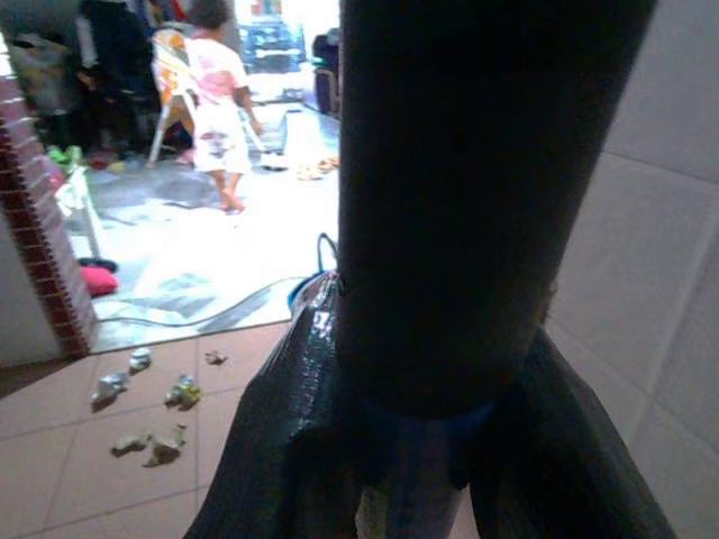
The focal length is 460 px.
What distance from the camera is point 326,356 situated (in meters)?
0.06

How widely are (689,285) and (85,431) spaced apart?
4.013 ft

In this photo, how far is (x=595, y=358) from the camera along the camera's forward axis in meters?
0.57

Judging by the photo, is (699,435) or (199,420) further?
(199,420)

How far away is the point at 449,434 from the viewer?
0.06m

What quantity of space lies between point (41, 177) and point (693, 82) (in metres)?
1.35

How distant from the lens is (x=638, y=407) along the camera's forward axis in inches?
20.26

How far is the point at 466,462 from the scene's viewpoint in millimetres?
67

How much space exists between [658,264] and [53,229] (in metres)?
1.33

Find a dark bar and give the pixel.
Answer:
(472, 202)

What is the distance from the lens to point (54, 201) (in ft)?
4.05

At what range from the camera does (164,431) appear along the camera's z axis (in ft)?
3.54

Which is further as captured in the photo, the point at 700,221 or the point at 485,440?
the point at 700,221

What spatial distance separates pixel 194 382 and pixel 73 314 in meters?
0.39

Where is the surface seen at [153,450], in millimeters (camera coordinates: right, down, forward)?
(-468, 431, 1033)

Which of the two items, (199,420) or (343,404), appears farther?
(199,420)

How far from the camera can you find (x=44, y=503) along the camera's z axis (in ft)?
3.05

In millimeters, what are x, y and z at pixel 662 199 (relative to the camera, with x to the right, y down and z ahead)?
(296, -60, 449)
